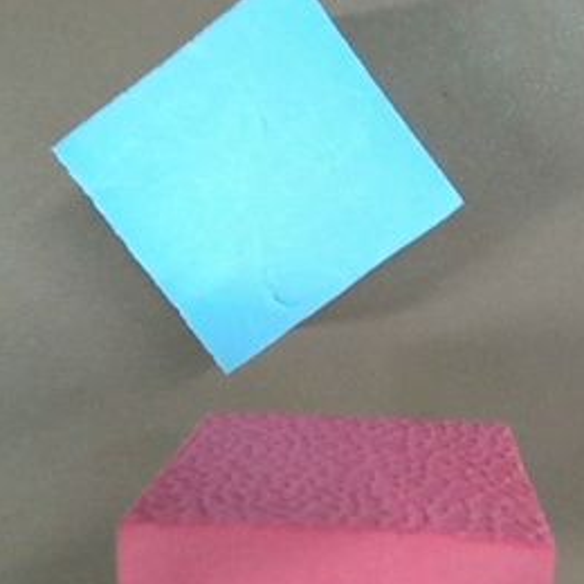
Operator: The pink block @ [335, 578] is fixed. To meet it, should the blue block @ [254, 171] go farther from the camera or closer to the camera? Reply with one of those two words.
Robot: closer
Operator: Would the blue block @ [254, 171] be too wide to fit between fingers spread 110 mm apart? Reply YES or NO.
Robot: NO
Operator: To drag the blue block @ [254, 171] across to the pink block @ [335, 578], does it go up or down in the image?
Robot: down
